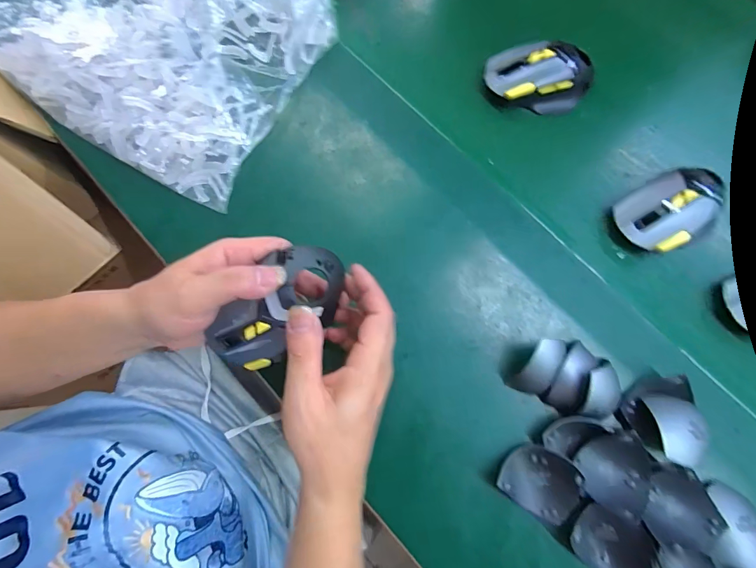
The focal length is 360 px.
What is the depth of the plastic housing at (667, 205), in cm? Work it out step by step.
Endpoints: (620, 236), (722, 179)
Actual size ≈ 11.4 cm
Apparent size = √((722 − 620)² + (236 − 179)²) = 117 px
Distance = focal length × actual size / apparent size = 360 × 11.4 / 117 = 35.1 cm
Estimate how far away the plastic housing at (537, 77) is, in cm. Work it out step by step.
Endpoints: (482, 76), (593, 76)
Actual size ≈ 11.9 cm
Apparent size = 593 − 482 = 111 px
Distance = focal length × actual size / apparent size = 360 × 11.9 / 111 = 38.6 cm
